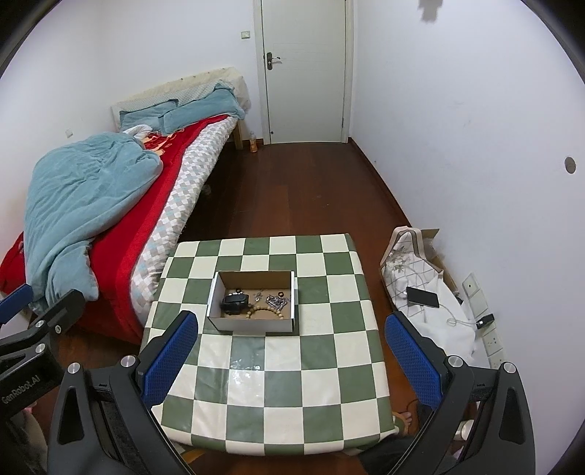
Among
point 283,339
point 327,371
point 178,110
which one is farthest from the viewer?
point 178,110

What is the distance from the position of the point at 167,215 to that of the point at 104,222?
0.853ft

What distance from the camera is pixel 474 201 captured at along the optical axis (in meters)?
0.659

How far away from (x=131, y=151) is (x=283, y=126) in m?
1.682

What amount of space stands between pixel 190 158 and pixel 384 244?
1191 mm

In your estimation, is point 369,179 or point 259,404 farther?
point 369,179

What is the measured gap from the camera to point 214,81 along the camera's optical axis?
5.292 feet

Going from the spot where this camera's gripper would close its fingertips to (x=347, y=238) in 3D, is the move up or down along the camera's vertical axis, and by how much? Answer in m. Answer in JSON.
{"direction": "up", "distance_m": 0.067}

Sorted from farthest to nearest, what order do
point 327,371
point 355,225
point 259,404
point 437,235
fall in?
1. point 355,225
2. point 437,235
3. point 327,371
4. point 259,404

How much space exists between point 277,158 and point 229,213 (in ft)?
2.908

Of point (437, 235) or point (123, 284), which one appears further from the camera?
point (437, 235)

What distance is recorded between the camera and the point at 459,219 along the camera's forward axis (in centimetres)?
76.8

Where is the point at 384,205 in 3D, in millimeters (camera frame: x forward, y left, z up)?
(1494, -668, 303)

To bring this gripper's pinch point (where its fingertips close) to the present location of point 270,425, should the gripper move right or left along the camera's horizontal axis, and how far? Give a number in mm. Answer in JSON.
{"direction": "left", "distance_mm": 40}

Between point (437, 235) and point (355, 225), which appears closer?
point (437, 235)

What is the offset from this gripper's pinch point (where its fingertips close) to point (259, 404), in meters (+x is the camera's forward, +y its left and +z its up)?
(0.232, 0.063, -0.269)

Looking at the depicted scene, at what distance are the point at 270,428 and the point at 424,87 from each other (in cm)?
146.6

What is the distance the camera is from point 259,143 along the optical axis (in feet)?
7.358

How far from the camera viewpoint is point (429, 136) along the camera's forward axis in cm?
88.5

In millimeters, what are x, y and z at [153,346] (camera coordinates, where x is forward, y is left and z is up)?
(75, 58, -41)

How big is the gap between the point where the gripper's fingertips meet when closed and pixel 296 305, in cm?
40.0

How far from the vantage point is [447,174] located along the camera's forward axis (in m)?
0.817

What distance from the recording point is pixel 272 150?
214.2cm

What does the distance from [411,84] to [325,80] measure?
1.154 metres

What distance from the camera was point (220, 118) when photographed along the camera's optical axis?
154.2 centimetres

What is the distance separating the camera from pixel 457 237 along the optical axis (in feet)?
2.600

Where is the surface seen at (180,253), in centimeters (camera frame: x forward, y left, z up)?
(63.6, 34.1, -1.6)
